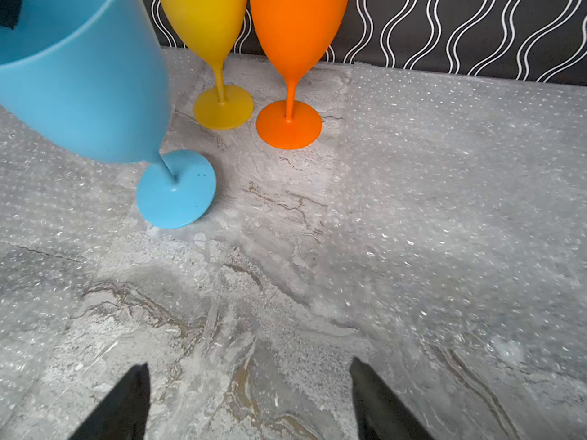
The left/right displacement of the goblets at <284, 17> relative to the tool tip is 0.7 in right.
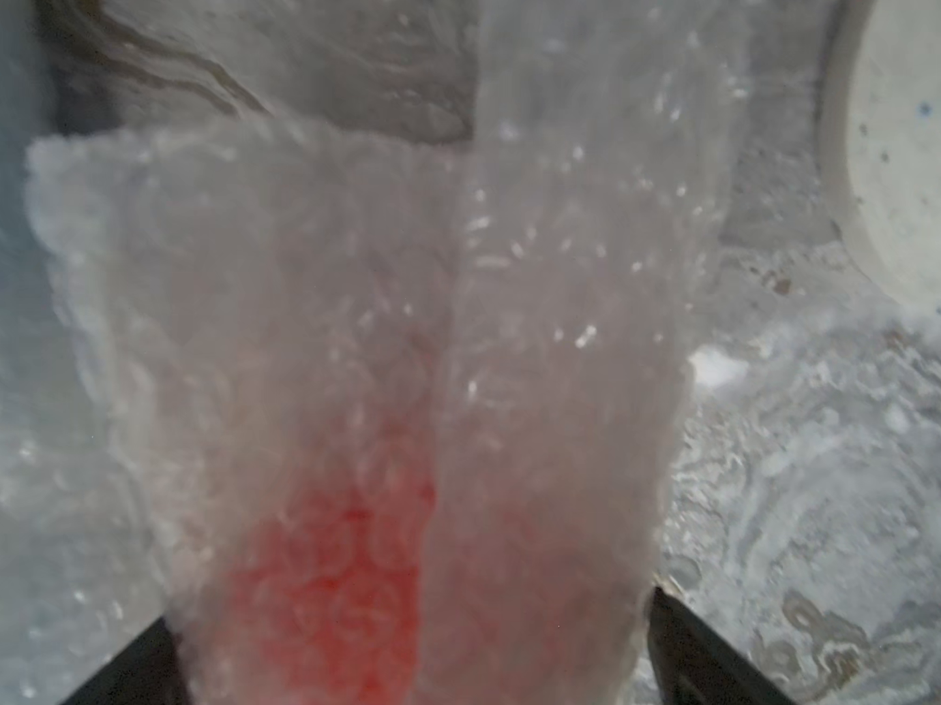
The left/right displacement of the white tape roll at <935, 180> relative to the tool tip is 5.4 in right.
